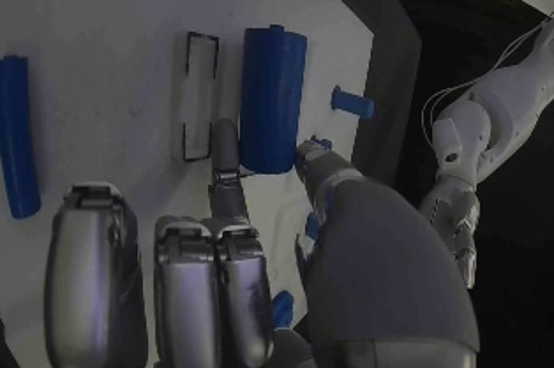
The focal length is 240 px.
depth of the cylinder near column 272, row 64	114 mm
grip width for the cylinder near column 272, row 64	30 mm
